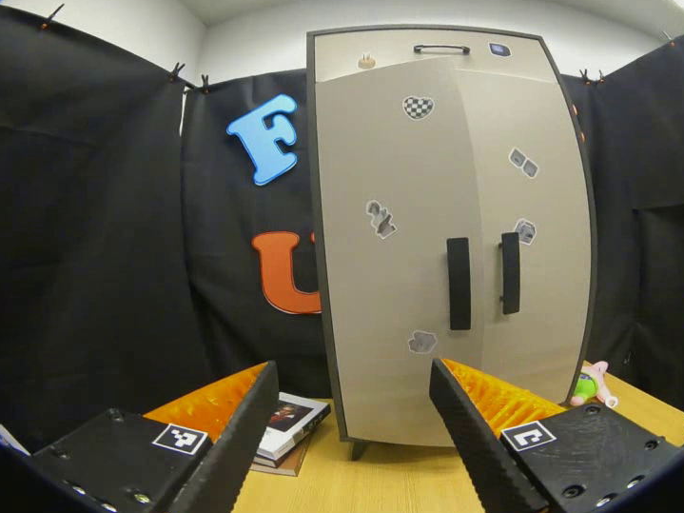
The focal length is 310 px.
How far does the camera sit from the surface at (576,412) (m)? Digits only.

0.065

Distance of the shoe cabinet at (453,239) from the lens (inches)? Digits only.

14.5

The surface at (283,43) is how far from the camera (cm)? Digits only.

129.1

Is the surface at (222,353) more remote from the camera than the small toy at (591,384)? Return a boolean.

True

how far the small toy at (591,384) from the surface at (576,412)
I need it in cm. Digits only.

79.2

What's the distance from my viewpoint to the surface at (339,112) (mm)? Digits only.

420

